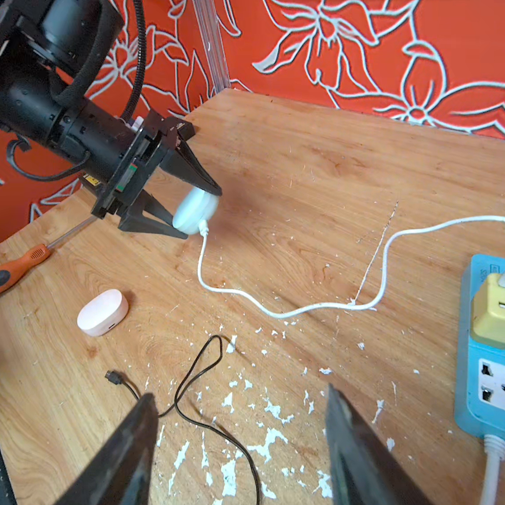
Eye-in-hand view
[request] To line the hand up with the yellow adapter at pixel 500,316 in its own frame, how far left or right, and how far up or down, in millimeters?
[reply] Go 195 mm to the right and 64 mm down.
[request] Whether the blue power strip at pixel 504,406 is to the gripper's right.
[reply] Yes.
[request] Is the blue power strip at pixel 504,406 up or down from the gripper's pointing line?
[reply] It's down.
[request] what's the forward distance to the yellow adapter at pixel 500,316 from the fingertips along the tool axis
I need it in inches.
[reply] About 4.6 in.
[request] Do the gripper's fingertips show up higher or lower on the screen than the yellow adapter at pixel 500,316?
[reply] In the photo, the gripper's fingertips appear lower than the yellow adapter at pixel 500,316.
